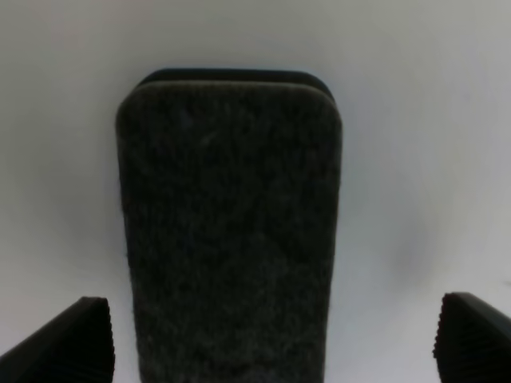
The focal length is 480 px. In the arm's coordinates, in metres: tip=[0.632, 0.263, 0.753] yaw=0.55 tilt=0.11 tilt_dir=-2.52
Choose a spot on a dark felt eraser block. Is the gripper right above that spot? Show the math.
Dark felt eraser block: at (227, 230)
Spot straight below the gripper: (272, 311)
Offset right in the image ≈ -0.009 m
Offset up in the image ≈ 0.027 m
Image right, in the arm's axes = (cos(yaw), sin(yaw)) = (cos(0.55), sin(0.55)) = (0.853, 0.523)
Image up, in the arm's axes = (-sin(yaw), cos(yaw)) = (-0.523, 0.853)
Move = offset right × image right + offset up × image up = -0.009 × (0.853, 0.523) + 0.027 × (-0.523, 0.853) = (-0.022, 0.018) m
Goal = tip + move = (0.632, 0.263) + (-0.022, 0.018) = (0.610, 0.281) m
Distance to move = √((-0.022)² + 0.018²) = 0.028 m
Lined up (within 0.02 m)? 0.028 ≥ 0.02, so no
